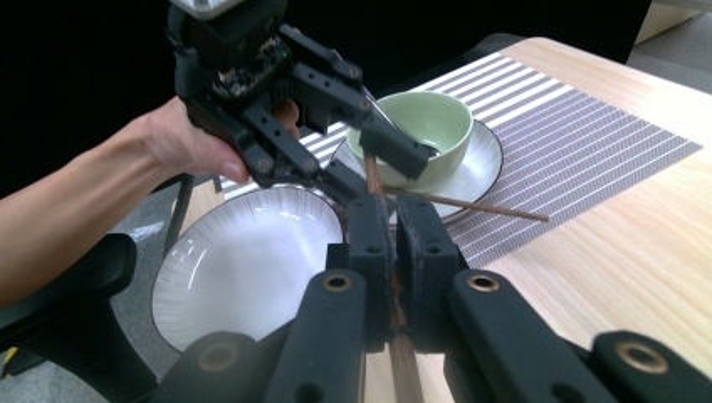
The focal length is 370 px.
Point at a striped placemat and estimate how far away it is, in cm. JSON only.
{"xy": [581, 148], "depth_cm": 37.7}
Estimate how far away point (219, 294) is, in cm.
34.2
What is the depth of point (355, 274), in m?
0.074
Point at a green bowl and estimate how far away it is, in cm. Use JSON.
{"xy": [430, 115], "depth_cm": 39.0}
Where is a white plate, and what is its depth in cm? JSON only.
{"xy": [246, 257], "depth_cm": 36.9}
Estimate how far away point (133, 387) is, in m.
0.485
